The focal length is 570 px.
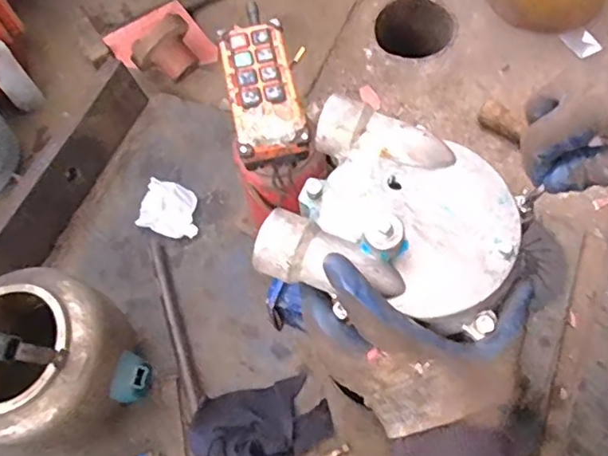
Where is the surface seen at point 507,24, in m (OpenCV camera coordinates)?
(0.376, -0.376, 1.053)

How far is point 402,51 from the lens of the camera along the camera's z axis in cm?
106.5

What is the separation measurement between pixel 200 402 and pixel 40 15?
857 mm

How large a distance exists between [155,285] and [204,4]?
560 mm

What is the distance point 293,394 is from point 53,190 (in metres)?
0.499

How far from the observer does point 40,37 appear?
1.105 metres

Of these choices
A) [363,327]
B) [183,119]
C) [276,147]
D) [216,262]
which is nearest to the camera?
[363,327]

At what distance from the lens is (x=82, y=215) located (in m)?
0.952

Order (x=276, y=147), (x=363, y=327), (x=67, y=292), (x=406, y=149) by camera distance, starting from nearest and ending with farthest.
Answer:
(x=363, y=327), (x=406, y=149), (x=276, y=147), (x=67, y=292)

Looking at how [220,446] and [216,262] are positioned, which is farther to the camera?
[216,262]

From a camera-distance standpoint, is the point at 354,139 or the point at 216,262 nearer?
the point at 354,139

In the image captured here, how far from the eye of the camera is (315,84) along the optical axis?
100.1 centimetres

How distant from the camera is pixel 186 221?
2.924 ft

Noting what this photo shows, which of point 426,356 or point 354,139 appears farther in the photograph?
point 354,139

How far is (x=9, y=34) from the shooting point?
964 mm

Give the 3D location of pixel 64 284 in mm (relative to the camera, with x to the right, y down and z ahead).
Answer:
(-301, 71, 726)

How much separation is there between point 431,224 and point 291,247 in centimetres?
10.3

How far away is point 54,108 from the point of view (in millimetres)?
1032

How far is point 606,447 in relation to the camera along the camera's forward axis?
73.5cm

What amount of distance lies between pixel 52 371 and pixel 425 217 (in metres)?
0.489

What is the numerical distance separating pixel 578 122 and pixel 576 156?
0.030 metres

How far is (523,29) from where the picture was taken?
103.3 cm

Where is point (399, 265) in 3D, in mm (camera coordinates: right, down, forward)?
(67, 26, 399)
